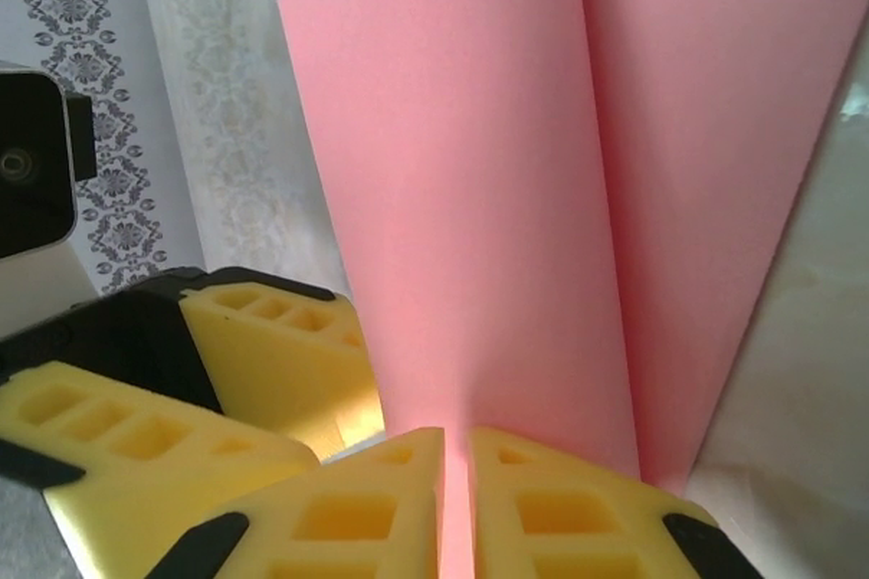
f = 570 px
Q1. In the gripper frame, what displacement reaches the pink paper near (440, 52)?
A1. Left: 0.003 m, up: 0.061 m, forward: 0.015 m.

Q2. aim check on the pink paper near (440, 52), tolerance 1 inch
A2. No.

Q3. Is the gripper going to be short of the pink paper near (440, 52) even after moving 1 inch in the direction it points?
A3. No.

